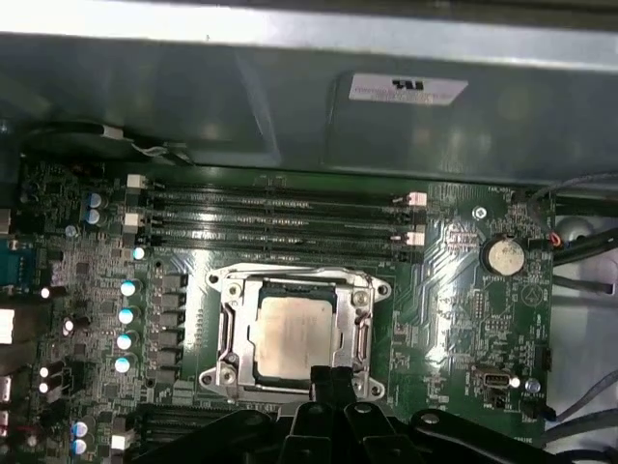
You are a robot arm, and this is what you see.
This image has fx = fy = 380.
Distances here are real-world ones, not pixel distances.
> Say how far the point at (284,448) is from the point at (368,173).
15.3 cm
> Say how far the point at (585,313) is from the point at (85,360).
29.3 cm
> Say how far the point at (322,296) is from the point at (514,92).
13.7 cm
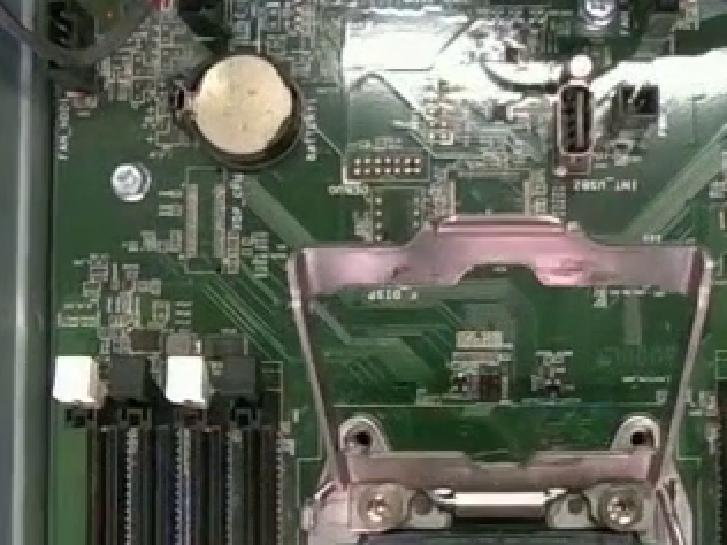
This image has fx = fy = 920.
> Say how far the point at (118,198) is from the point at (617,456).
11.3 cm
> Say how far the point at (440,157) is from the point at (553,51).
3.2 cm
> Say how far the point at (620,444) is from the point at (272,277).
7.7 cm
